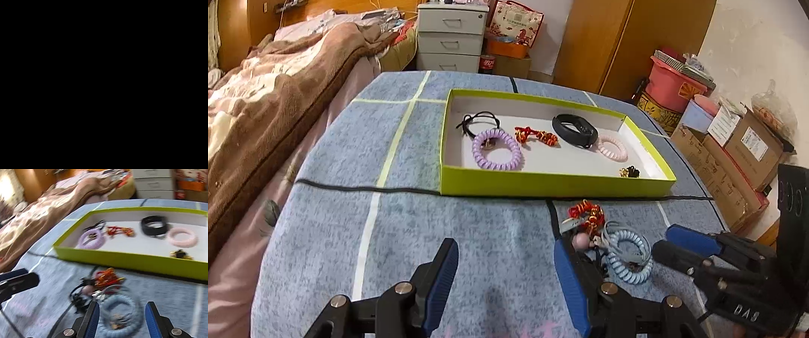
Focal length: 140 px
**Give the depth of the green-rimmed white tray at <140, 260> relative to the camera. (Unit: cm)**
17.0

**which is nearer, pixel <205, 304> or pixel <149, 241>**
pixel <205, 304>

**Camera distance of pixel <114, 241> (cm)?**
25.9

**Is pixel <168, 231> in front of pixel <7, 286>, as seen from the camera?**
no

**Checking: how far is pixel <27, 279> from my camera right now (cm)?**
14.8

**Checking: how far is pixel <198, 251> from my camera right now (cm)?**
17.7

